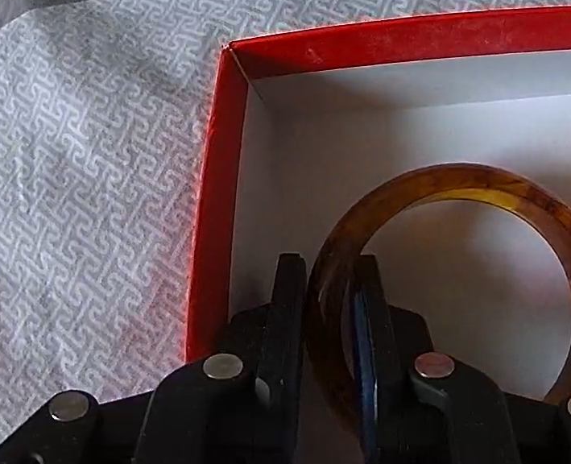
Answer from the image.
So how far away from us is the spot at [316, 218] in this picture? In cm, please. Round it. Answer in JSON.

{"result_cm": 13}

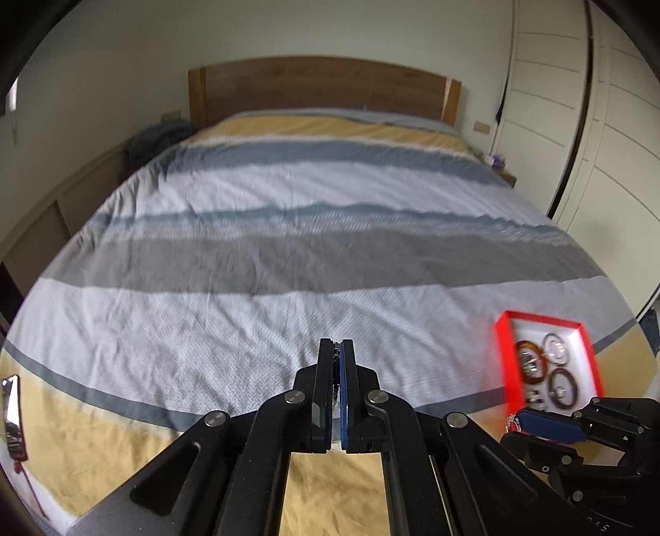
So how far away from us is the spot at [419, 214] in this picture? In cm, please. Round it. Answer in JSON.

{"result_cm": 57}

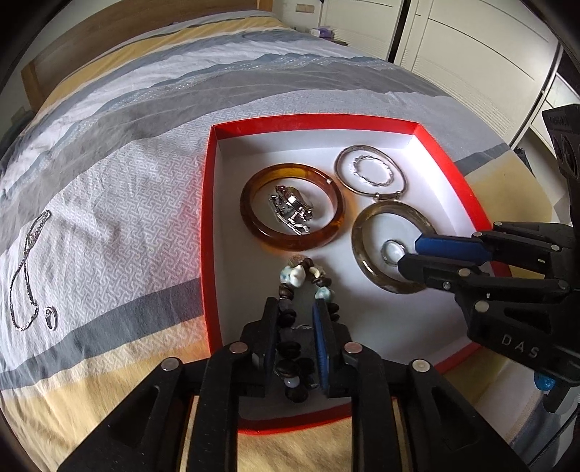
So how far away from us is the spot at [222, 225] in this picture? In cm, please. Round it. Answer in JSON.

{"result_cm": 15}

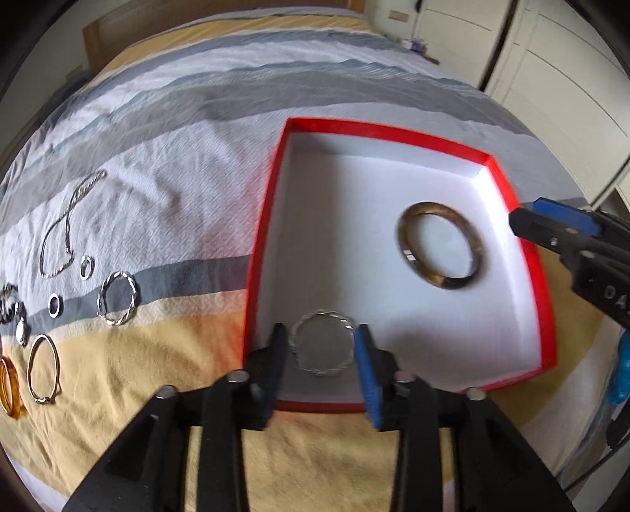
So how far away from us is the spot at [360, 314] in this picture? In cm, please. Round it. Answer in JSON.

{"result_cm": 15}

